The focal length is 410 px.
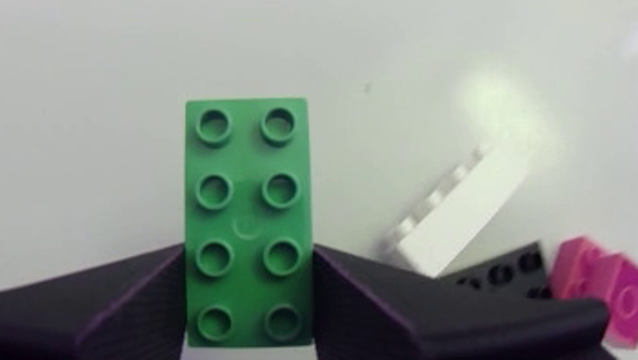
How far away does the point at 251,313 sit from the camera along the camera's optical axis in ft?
0.310

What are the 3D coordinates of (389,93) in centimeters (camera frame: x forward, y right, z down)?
(19.7, 3.5, -4.1)

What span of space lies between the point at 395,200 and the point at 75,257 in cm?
15.2

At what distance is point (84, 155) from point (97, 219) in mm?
35

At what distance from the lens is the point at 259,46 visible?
20.3 centimetres

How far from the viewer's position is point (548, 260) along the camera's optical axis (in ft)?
0.579

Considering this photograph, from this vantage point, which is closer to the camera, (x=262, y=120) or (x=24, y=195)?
(x=262, y=120)

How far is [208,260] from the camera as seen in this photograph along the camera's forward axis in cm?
9.3

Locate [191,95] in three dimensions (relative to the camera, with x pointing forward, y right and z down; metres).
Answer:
(0.194, -0.063, -0.042)

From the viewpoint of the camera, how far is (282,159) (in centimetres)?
9.8

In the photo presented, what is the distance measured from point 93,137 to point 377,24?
16.0 centimetres

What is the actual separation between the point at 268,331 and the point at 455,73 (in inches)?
6.41

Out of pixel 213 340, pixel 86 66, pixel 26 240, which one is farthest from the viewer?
pixel 86 66

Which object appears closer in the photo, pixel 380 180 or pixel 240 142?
pixel 240 142

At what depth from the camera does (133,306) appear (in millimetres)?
60

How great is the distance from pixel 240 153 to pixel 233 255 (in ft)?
0.079

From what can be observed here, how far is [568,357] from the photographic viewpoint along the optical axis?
1.95 inches

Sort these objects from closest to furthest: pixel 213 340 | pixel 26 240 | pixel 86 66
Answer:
pixel 213 340 < pixel 26 240 < pixel 86 66

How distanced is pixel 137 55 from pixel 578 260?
0.798 ft

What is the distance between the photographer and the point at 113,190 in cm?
18.0

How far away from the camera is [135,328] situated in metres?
0.060

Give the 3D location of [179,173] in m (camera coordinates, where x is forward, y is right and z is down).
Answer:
(0.183, -0.064, -0.002)
